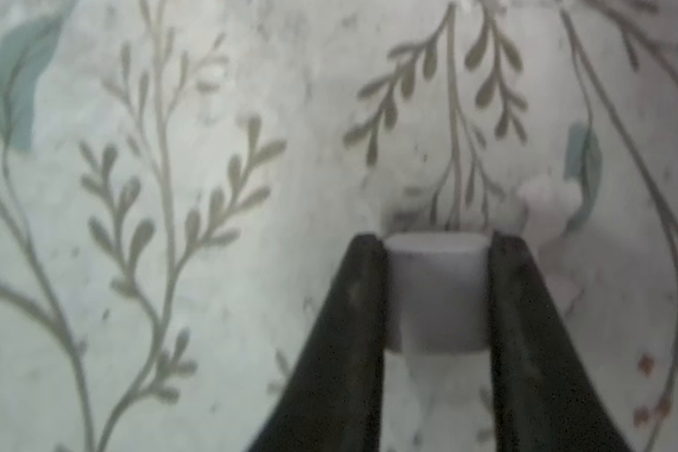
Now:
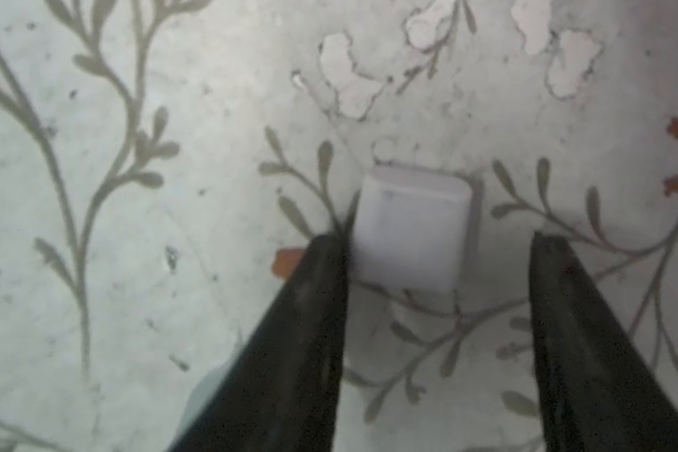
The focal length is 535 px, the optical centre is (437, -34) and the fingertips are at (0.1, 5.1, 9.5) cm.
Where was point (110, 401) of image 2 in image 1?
out of view
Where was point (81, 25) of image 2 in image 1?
[120, 254]
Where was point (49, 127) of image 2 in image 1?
[81, 343]
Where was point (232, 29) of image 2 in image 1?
[254, 262]
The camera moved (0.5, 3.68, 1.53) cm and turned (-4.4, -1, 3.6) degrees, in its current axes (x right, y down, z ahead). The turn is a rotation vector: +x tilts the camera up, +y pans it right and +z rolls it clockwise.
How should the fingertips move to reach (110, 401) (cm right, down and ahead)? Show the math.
Match in image 1: out of view, so can't triangulate
Depth by eye ~ 9.9 cm
Right of the camera ~ -6.1 cm
Down from the camera ~ 7.5 cm
From the fingertips = (right, down, depth) - fingertips = (-6.1, 7.5, 9.9) - (0.1, 5.1, 9.5) = (-6.2, 2.4, 0.4) cm
Between the fingers? no
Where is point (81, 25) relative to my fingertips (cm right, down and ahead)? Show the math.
Match in image 1: (120, 254)
Lens distortion: small, but non-square pixels can throw off triangulation
Depth by eye ~ 9.0 cm
Right of the camera = (x - centre x) * depth / focal length = (81 - 437) * 9.0 / 535 = -6.0 cm
Down from the camera = (y - centre y) * depth / focal length = (25 - (-34)) * 9.0 / 535 = 1.0 cm
From the fingertips = (right, down, depth) - fingertips = (-6.0, 1.0, 9.0) - (0.1, 5.1, 9.5) = (-6.1, -4.1, -0.5) cm
Between the fingers? no
